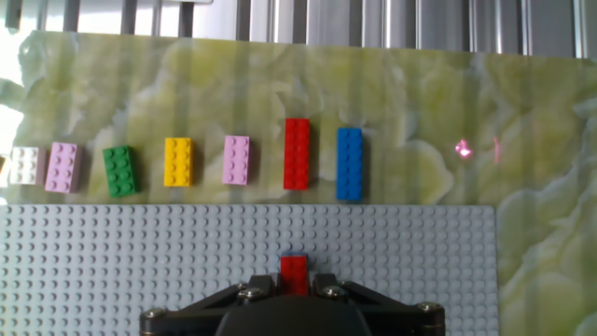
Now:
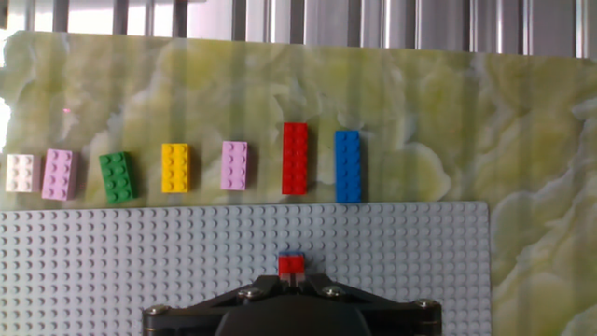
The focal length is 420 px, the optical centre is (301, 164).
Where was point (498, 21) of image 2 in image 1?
[497, 22]
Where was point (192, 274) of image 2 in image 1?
[193, 273]
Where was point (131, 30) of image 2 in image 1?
[139, 30]
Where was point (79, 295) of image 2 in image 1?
[79, 291]
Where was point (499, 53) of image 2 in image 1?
[499, 53]
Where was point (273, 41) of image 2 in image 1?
[276, 41]
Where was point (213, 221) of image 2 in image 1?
[216, 220]
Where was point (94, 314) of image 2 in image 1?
[93, 311]
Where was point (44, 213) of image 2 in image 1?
[48, 207]
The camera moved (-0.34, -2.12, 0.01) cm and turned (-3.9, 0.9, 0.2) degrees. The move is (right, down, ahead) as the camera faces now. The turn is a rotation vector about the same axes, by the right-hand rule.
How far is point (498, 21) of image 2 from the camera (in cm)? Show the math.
Same point in image 1: (497, 22)
Lens distortion: small
Corrected for the turn = (497, 22) rotated by (3.9, -0.9, -0.2) degrees = (493, -10)
Disparity in y = -10 − 21 = -31 px
Pixels from centre = -10 − 164 = -174 px
Depth = (focal length × move down − pixels from centre × move ahead) ÷ disparity = (420 × (-2.12) − (-174) × 0.01) ÷ (-31) = (-890.4 − (-1.74)) ÷ (-31) = -888.66 ÷ (-31) = 28.7 cm
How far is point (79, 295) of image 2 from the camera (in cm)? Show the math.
Same point in image 1: (79, 291)
Lens distortion: small
Corrected for the turn = (79, 291) rotated by (3.9, -0.9, -0.2) degrees = (75, 262)
Disparity in y = 262 − 295 = -33 px
Pixels from centre = 262 − 164 = 98 px
Depth = (focal length × move down − pixels from centre × move ahead) ÷ disparity = (420 × (-2.12) − 98 × 0.01) ÷ (-33) = (-890.4 − 0.98) ÷ (-33) = -891.38 ÷ (-33) = 27.0 cm
